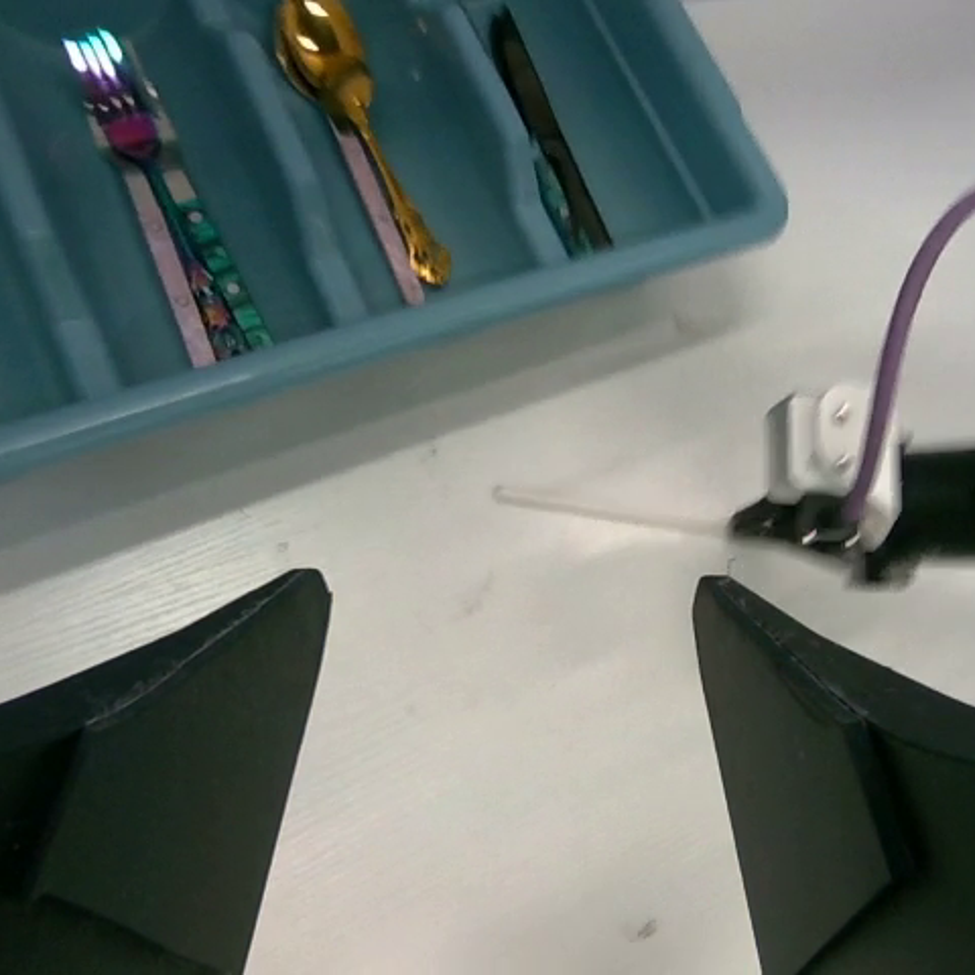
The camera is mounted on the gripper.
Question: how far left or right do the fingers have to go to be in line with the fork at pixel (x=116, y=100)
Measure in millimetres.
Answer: 229 millimetres to the left to line up with the fork at pixel (x=116, y=100).

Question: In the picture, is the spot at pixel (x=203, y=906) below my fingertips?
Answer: Yes.

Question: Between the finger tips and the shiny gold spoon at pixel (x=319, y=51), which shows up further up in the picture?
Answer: In the picture, the shiny gold spoon at pixel (x=319, y=51) appears further up.

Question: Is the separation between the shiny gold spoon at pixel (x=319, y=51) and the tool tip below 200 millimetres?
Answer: no

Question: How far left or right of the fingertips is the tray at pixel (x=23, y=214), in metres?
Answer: Roughly 0.222 metres to the left.

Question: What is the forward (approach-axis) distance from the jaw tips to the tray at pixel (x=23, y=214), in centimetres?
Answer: 23.1 centimetres or so.

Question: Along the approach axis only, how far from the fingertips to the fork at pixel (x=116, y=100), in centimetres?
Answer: About 35.9 centimetres along the axis.

